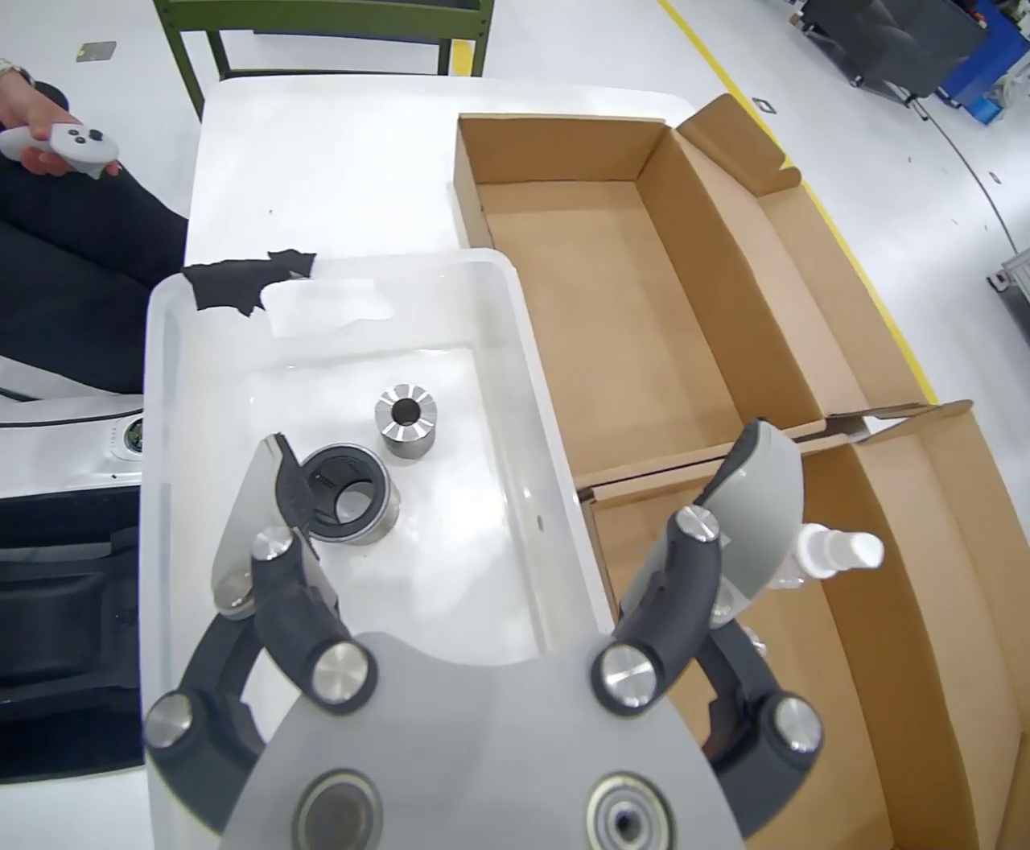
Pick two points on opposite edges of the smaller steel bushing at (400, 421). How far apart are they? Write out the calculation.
Physical size ≈ 3.6 cm
Edge pixels: (376, 421), (435, 421)
Apparent size = 435 − 376 = 59 px
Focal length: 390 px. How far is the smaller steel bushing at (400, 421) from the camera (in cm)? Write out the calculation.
Depth = focal length × physical size ÷ apparent size = 390 × 3.6 ÷ 59 = 23.8 cm
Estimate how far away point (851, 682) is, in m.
0.270
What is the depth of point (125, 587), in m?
0.473
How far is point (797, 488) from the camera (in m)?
0.085
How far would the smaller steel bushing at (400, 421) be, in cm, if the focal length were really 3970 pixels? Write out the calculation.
Depth = focal length × physical size ÷ apparent size = 3970 × 3.6 ÷ 59 = 242.2 cm
